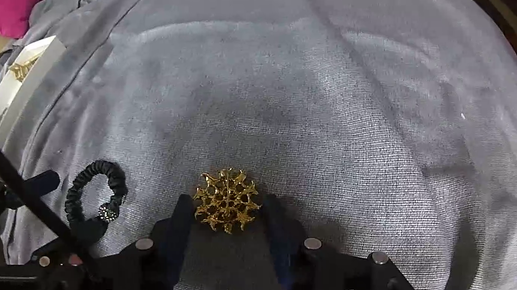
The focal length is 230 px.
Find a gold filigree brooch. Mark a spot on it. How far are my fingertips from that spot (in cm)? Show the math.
Where the fingertips would meet: at (227, 203), depth ≈ 12.9 cm
Gold filigree brooch: at (226, 201), depth ≈ 12.0 cm
Ahead = object depth − fingertip depth = 12.0 − 12.9 = -0.9 cm
Right of the fingertips ≈ -0.1 cm
Down from the fingertips ≈ -0.4 cm
Straight-line distance = √(ahead² + right² + down²) = √((-0.9)² + (-0.1)² + (-0.4)²) = 1.0 cm
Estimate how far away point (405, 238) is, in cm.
8.8
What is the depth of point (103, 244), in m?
0.130
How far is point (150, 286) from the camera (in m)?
0.063
